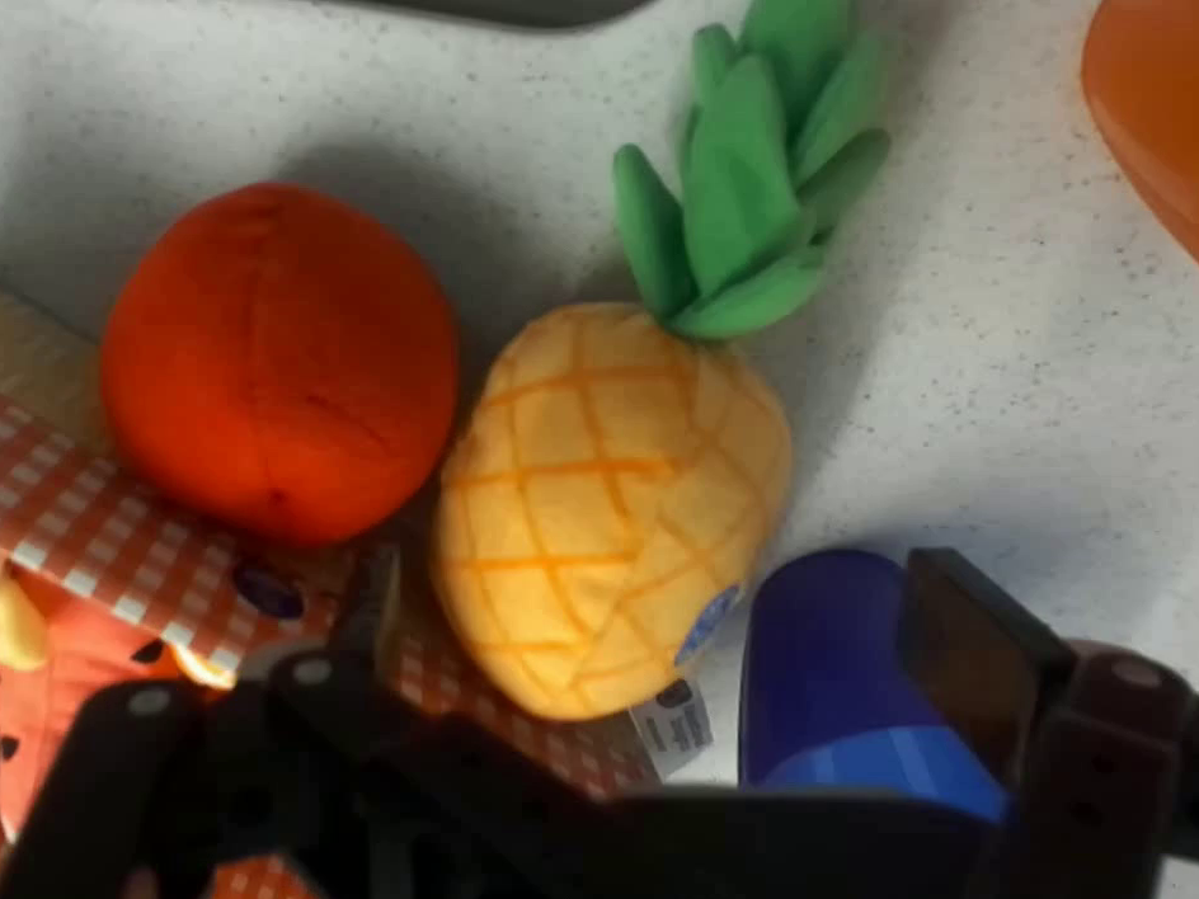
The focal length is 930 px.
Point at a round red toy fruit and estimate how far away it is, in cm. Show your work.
Position in the image: (278, 362)
Endpoints: (125, 285), (446, 445)
Size in pixels = sqrt((446 - 125)^2 + (445 - 285)^2) = 359 px
Physical size ≈ 7.7 cm
Depth = focal length * physical size / size in pixels = 930 * 7.7 / 359 = 19.9 cm
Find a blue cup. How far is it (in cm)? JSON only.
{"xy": [823, 673], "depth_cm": 22.2}
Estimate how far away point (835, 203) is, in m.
0.19
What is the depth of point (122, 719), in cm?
10.5
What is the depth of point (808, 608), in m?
0.24
